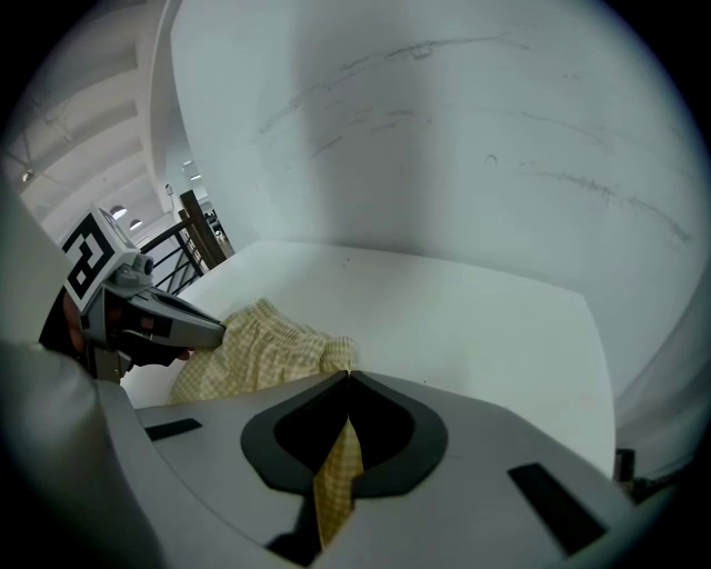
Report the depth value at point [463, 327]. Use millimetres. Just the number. 152
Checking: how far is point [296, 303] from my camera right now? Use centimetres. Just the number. 23.5
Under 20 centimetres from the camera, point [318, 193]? No.
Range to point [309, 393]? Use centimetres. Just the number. 7.7
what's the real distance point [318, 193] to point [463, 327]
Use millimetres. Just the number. 326
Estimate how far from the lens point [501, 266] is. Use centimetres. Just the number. 18.9
